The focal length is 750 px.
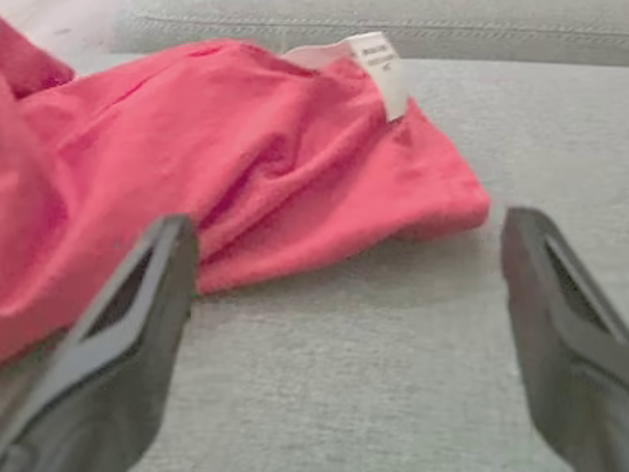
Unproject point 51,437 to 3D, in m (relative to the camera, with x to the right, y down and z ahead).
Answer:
(-0.025, 0.019, 0.074)

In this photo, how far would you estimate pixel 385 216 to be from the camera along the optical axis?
239mm

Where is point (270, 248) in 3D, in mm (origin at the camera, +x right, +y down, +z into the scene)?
(-14, 4, 240)

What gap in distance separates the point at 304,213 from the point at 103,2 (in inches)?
58.23

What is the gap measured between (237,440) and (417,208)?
0.09 meters

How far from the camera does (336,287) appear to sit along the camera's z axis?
0.792 feet

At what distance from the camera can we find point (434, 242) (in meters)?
0.26

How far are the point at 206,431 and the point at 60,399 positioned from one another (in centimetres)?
12.9

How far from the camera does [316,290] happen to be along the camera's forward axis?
0.24 metres

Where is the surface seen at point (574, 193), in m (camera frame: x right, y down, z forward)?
(0.099, -0.016, 0.283)

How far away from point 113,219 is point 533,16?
426 mm

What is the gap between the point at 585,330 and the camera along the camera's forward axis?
0.274 ft

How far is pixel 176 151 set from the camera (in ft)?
0.78

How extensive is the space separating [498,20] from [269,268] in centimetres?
38.7

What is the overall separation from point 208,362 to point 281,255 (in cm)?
4.0

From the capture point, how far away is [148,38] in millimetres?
591

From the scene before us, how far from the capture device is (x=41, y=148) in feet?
0.74

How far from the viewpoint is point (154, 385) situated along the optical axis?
0.296ft
